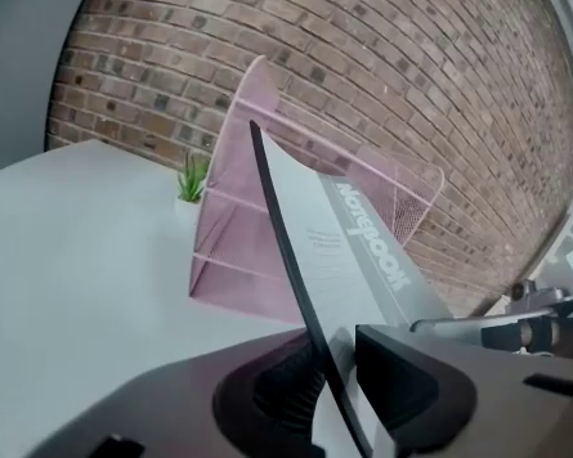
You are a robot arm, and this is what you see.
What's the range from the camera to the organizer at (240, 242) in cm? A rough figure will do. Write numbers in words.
Twenty-five centimetres
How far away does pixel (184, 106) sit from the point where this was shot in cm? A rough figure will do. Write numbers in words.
Forty-seven centimetres
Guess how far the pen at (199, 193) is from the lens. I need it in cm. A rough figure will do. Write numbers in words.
Not found
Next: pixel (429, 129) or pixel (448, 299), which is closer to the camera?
Pixel (429, 129)
